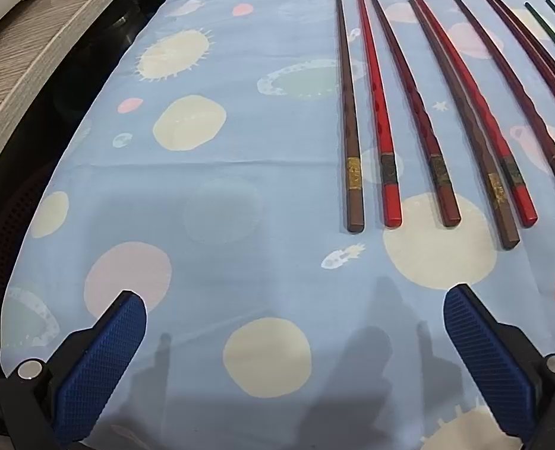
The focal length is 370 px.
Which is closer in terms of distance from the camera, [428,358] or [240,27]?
[428,358]

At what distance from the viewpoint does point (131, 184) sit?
0.657 ft

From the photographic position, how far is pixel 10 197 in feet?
1.57

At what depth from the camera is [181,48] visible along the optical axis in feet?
0.88

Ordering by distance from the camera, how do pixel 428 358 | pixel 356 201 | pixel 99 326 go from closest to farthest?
pixel 99 326 → pixel 428 358 → pixel 356 201

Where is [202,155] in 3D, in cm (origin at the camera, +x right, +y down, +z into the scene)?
(-4.3, -3.9, 20.3)

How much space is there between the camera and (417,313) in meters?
0.14

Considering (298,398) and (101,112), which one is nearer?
(298,398)

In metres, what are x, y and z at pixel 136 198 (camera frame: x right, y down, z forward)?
(-0.079, -0.013, 0.195)

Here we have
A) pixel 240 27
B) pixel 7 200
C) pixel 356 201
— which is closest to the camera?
pixel 356 201

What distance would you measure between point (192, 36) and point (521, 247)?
28.7cm

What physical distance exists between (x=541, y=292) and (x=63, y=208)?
263 millimetres

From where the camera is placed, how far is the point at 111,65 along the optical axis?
0.50 m

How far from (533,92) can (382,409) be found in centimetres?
21.4

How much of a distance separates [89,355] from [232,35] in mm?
263

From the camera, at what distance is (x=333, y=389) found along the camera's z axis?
0.430 feet

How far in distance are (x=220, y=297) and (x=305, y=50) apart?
18.1 cm

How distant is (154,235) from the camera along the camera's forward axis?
0.592ft

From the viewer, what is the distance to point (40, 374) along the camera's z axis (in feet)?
0.22

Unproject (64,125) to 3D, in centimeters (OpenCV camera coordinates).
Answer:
(-38.1, -16.5, 55.2)

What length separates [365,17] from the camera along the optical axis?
250 mm

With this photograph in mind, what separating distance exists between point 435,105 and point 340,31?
10.2cm

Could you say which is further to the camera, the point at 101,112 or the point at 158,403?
the point at 101,112
